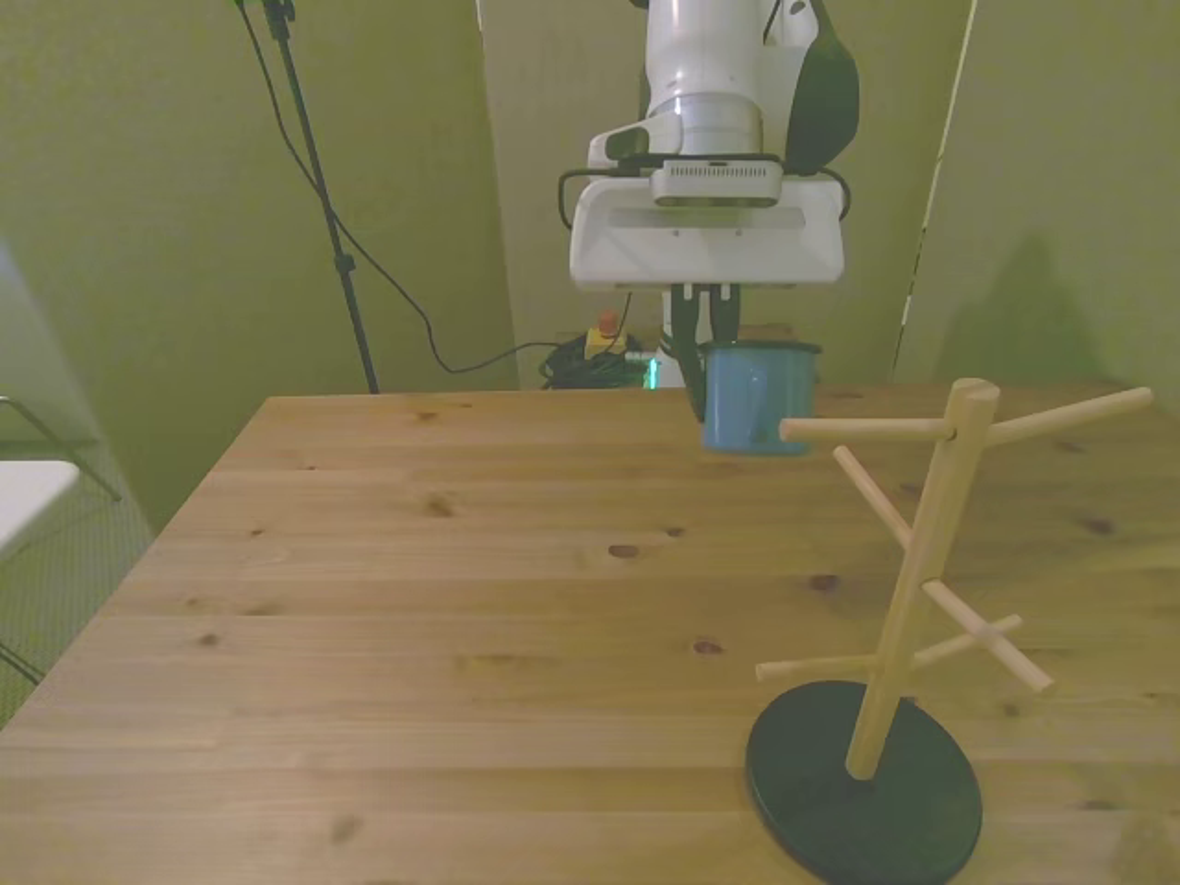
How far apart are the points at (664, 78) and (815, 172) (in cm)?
13.2
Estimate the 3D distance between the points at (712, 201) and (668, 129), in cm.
5.9
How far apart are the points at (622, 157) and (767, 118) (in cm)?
15.6
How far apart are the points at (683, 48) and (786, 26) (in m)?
0.20
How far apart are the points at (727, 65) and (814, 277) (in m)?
0.16
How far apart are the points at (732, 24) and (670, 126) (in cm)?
8.4
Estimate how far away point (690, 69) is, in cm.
51.2
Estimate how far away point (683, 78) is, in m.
0.51
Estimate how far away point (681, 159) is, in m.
0.52
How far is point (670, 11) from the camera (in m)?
0.52
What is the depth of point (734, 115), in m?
0.51
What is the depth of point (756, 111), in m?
0.52
